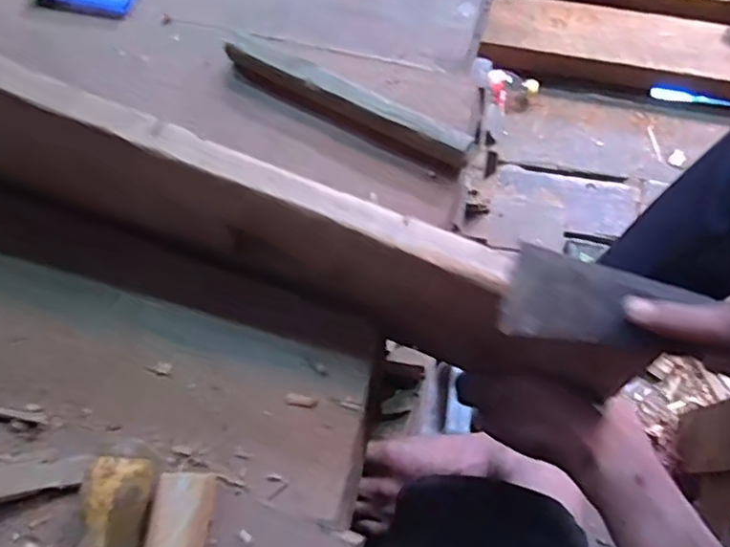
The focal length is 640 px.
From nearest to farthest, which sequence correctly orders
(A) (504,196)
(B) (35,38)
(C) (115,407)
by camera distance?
(C) (115,407), (B) (35,38), (A) (504,196)

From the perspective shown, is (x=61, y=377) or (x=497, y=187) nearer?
(x=61, y=377)

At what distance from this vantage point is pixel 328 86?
427 mm

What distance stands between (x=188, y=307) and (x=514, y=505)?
9.97 inches

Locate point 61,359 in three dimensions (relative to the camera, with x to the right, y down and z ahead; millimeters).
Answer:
(-185, 52, 407)

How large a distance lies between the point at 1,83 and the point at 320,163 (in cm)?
18.6

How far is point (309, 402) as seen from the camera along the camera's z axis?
14.96 inches

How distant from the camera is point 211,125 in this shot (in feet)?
1.48

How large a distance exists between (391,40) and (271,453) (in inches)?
11.53

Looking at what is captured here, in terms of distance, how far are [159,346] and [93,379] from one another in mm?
42

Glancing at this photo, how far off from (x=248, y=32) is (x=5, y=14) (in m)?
0.19

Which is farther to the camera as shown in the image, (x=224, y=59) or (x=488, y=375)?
(x=224, y=59)

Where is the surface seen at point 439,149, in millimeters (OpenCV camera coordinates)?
(48, -80, 407)

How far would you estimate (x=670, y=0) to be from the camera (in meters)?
1.12

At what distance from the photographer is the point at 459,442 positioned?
1.768ft

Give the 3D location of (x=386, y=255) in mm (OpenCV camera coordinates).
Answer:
(12, -10, 340)

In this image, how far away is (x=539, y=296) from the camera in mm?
318

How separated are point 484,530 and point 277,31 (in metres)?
0.38

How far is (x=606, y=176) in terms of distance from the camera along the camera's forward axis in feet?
3.73

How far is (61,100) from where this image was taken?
14.06 inches

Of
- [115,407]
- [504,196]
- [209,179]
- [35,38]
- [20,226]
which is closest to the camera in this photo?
[209,179]

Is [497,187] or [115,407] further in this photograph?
[497,187]

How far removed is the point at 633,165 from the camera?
1.14m
